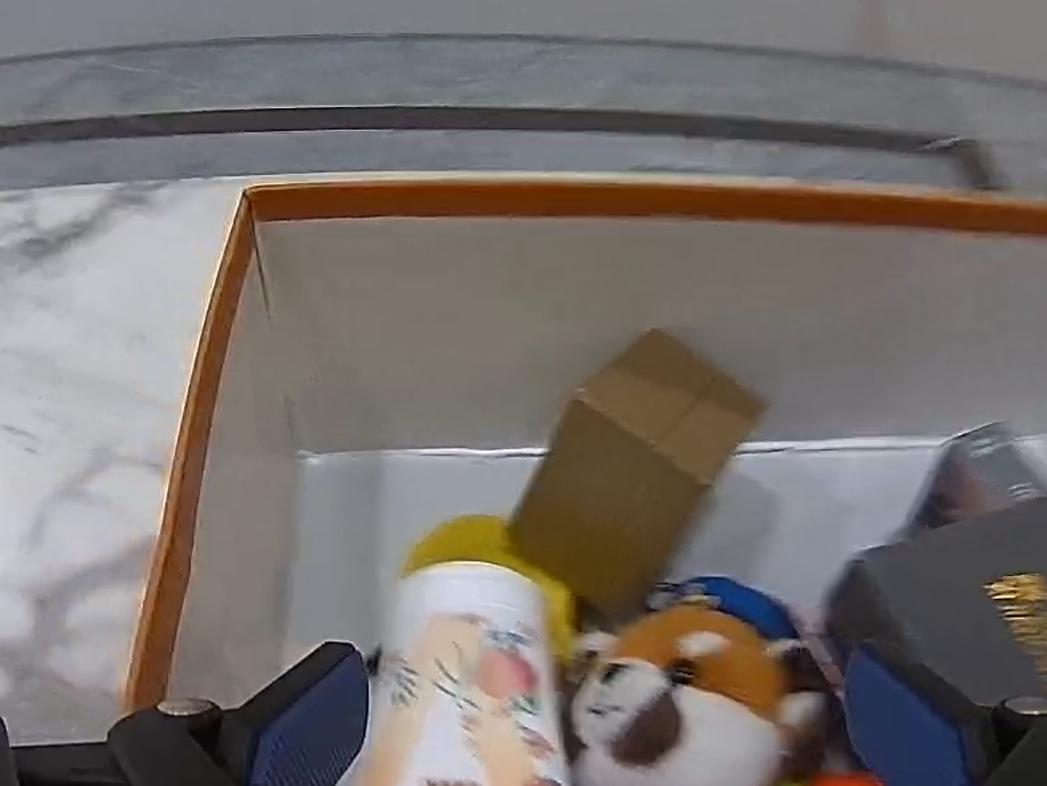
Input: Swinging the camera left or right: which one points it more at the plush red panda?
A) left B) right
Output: B
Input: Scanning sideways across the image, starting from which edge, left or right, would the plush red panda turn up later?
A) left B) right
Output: A
